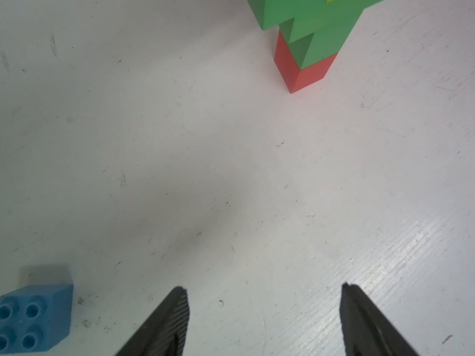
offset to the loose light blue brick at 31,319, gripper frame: Left 142 millimetres; down 59 millimetres; forward 29 millimetres
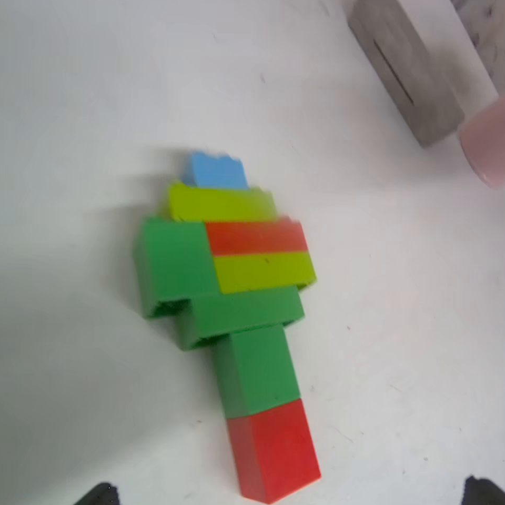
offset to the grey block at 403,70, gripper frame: Right 114 millimetres; up 121 millimetres; forward 373 millimetres
